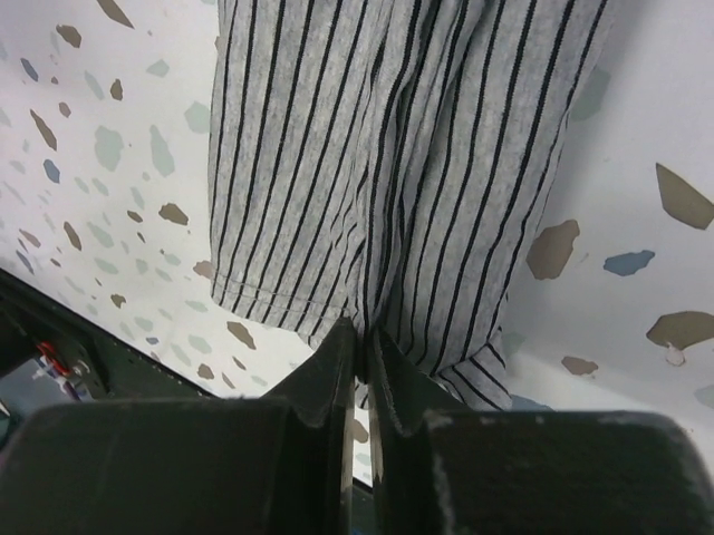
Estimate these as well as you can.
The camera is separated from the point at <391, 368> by 0.098 metres.
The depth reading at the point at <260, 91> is 0.126 metres.
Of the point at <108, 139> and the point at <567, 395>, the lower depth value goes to the point at <567, 395>.
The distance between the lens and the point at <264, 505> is 0.037 metres.
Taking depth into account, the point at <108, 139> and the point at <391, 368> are 0.170 metres apart.
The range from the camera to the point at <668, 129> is 0.093 metres.
